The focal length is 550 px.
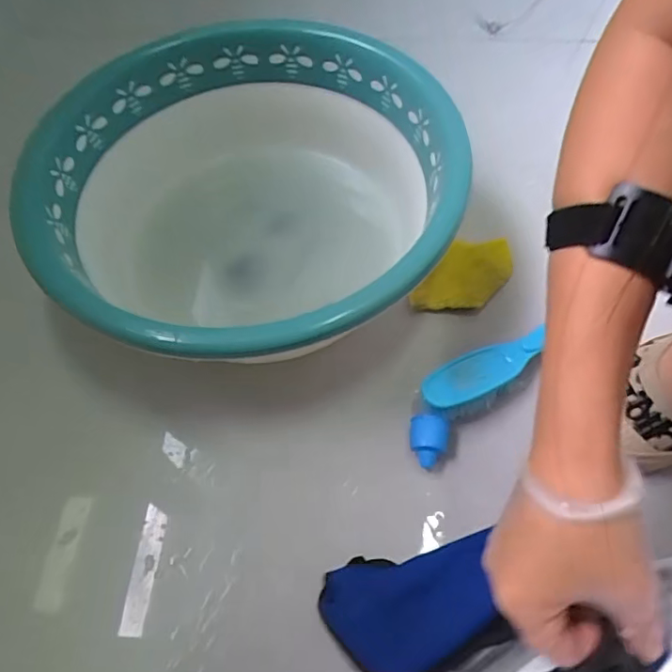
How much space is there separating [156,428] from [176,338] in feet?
0.512

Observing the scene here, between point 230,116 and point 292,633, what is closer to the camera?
point 292,633

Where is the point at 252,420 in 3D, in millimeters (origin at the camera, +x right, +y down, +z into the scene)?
(-74, 75, 489)

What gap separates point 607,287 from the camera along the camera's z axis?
0.831 feet

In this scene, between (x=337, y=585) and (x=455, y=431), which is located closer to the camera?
(x=337, y=585)

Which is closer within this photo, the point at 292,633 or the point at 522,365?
the point at 292,633

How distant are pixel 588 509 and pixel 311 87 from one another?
49.5 centimetres

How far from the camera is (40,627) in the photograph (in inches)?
16.60

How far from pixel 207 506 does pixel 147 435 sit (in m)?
0.099

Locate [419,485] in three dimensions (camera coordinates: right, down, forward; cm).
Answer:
(7.0, 12.5, 45.9)

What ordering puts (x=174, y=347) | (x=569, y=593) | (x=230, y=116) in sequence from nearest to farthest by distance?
1. (x=569, y=593)
2. (x=174, y=347)
3. (x=230, y=116)

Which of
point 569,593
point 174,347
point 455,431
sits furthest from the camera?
point 455,431

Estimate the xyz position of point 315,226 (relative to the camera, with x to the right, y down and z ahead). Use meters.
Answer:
(-0.023, -0.121, 0.604)

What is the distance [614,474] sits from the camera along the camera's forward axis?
0.246m

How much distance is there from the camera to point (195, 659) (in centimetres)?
40.3

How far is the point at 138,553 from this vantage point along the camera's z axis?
43.9 cm

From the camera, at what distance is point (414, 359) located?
0.513 meters

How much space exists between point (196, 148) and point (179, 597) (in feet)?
1.447

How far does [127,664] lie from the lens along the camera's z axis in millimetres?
400

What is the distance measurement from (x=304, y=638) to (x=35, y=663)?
0.650 ft

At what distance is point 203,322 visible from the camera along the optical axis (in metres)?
0.609

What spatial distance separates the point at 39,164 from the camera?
47.4cm

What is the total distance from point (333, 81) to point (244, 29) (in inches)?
3.95
